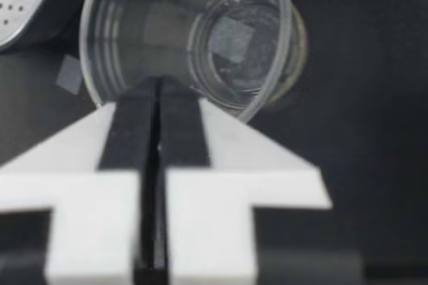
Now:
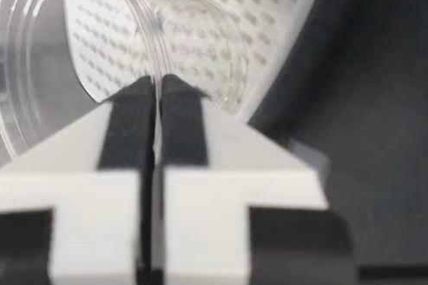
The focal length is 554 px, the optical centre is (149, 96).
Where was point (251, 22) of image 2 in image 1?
out of view
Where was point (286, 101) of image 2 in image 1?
[59, 15]
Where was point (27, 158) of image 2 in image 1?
on the gripper
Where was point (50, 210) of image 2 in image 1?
on the gripper
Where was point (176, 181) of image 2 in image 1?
on the gripper
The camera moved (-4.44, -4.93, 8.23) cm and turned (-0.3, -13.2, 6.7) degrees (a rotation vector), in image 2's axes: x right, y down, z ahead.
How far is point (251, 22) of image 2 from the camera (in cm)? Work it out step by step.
In image 1: out of view, so can't triangulate
Estimated depth ≈ 23.8 cm
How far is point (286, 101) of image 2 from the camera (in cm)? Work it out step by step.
In image 1: (59, 15)
Lens distortion: small
Without the rotation = (59, 15) rotated by (0.3, 13.2, -6.7) degrees = (178, 17)
Disparity in x = 178 - 286 = -108 px
Pixels from centre = 178 - 149 = 29 px
Depth = (focal length · move right - pixels from centre · move ahead) / disparity = (554 · (-4.44) - 29 · 8.23) / (-108) = (-2459.76 - 238.67) / (-108) = -2698.43 / (-108) = 25.0 cm
